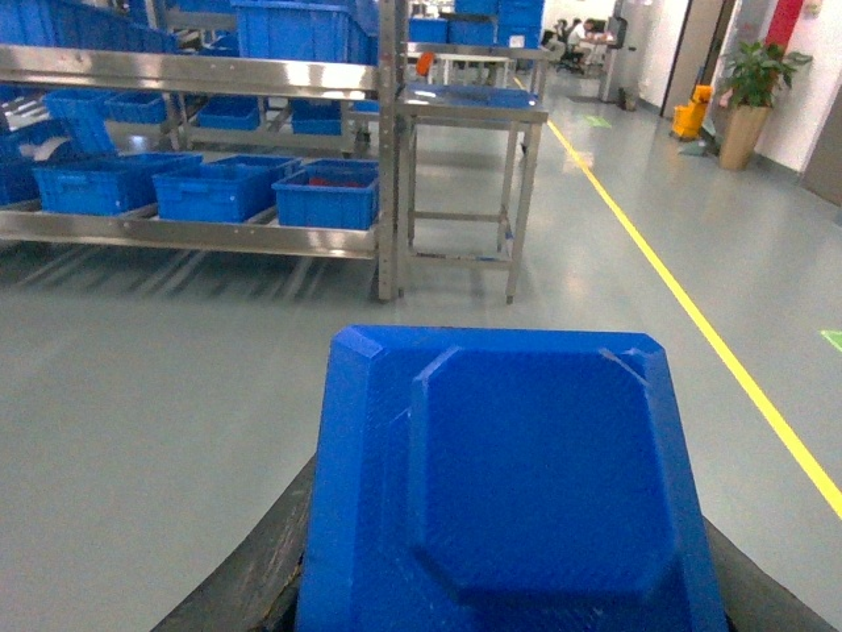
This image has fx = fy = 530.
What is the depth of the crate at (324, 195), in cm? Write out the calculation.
Actual size ≈ 36.0 cm
Endpoints: (276, 195), (376, 195)
Size in pixels = 376 - 276 = 100 px
Distance = focal length * actual size / size in pixels = 530 * 36.0 / 100 = 190.8 cm
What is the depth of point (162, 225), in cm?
194.4
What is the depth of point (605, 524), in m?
0.062
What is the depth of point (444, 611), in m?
0.062
